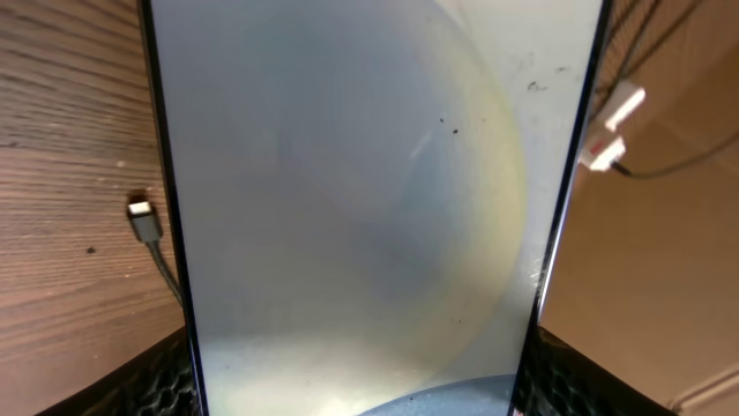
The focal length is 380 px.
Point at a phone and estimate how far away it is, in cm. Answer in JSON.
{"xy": [371, 121], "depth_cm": 6.3}
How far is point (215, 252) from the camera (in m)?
0.068
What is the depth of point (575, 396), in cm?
7.0
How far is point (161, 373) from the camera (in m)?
0.069
